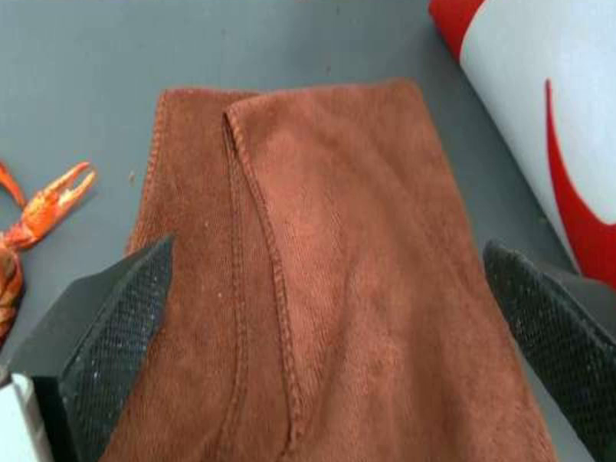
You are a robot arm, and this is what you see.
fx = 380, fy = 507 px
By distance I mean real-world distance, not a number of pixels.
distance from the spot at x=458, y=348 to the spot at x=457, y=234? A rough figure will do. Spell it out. Five centimetres
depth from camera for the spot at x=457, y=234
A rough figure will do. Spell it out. Eighteen centimetres
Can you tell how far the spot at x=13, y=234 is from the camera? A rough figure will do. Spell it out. Eighteen centimetres
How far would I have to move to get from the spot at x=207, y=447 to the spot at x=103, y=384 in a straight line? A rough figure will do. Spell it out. Six centimetres
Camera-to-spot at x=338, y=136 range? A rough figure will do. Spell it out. Twenty-one centimetres
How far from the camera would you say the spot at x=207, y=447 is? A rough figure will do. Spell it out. Thirteen centimetres
